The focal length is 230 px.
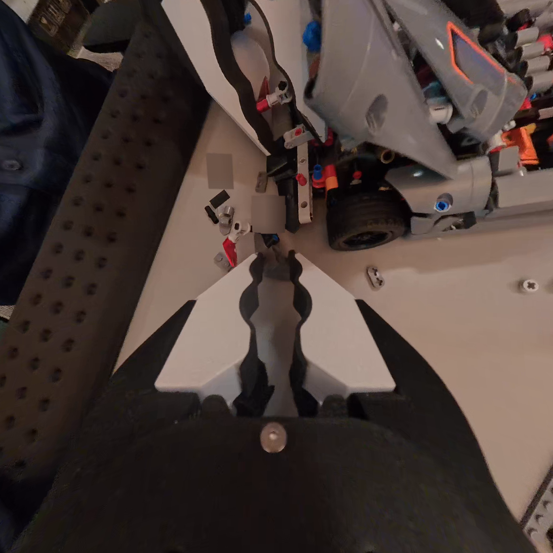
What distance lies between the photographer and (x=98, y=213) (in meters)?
0.19

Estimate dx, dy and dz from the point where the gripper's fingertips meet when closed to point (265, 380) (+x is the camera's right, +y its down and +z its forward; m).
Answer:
(-0.008, 0.087, 0.008)

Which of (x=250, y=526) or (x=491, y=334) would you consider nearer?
(x=250, y=526)

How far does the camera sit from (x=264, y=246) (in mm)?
149

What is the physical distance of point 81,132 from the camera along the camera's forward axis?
23.8 cm

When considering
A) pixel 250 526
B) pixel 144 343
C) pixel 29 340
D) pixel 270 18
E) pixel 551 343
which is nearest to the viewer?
pixel 250 526

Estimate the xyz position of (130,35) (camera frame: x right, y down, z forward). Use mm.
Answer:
(-235, -389, 374)

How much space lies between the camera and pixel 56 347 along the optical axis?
0.571 ft

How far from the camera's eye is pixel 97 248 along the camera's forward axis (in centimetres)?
18.4

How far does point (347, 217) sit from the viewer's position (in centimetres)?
13.1

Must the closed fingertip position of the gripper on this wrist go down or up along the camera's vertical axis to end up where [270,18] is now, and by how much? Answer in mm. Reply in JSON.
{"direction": "up", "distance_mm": 110}

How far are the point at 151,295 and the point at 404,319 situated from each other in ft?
0.63

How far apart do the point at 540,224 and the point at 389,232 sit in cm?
10.1

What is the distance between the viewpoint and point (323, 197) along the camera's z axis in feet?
0.57

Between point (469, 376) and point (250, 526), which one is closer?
point (250, 526)

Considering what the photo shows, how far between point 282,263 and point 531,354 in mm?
156

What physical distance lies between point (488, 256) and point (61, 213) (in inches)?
12.80

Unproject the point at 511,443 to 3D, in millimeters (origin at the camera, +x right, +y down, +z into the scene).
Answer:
(130, 93, 129)

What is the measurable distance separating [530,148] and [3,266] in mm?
434

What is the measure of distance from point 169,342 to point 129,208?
6.22 inches

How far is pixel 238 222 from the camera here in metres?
0.15

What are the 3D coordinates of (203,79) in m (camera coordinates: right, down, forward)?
(-0.046, -0.124, 0.146)

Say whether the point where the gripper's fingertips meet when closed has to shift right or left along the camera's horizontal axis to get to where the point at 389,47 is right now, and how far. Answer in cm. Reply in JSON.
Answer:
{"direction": "right", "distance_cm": 2.6}

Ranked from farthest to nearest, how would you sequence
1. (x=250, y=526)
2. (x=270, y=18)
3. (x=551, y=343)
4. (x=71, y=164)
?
(x=71, y=164), (x=551, y=343), (x=270, y=18), (x=250, y=526)

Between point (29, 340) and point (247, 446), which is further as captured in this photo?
point (29, 340)

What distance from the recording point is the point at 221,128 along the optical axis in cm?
20.8

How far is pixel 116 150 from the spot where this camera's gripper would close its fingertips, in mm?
173
